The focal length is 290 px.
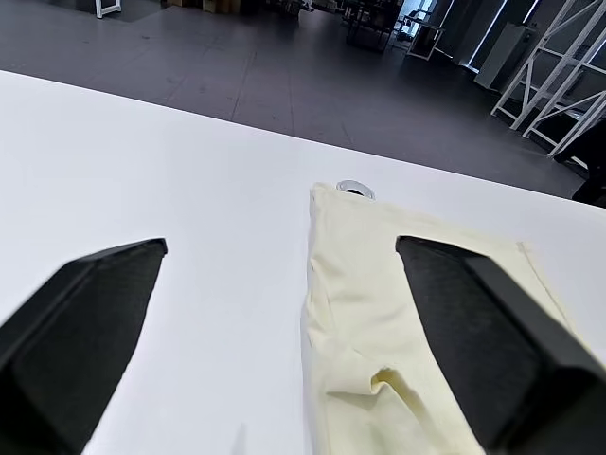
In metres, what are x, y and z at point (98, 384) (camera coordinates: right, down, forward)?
(-0.048, 0.034, 0.067)

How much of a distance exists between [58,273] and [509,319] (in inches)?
3.74

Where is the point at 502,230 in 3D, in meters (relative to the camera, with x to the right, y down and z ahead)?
(0.327, -0.016, 0.471)

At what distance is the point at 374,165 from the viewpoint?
0.529 meters

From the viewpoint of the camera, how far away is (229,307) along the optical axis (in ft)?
0.821

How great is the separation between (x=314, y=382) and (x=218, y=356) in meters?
0.076

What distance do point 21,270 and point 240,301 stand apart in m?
0.178

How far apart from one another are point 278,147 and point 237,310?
0.324 meters

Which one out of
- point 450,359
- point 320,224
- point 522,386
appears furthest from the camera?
point 320,224

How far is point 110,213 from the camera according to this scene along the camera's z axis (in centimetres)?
29.7

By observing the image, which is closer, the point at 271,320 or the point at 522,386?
the point at 522,386

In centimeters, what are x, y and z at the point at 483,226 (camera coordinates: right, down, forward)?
(29.3, -2.3, 46.5)

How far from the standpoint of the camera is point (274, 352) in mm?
230

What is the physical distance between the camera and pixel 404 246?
99mm

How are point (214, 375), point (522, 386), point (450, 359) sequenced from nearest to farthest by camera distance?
point (522, 386), point (450, 359), point (214, 375)

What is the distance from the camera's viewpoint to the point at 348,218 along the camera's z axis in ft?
1.276

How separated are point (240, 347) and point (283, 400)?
0.169 feet

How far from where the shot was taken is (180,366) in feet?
0.680

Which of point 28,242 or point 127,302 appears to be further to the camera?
point 28,242

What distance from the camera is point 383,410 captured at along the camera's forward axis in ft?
0.691

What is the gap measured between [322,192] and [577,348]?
385 mm

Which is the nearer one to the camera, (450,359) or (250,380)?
(450,359)

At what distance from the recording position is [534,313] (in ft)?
0.177
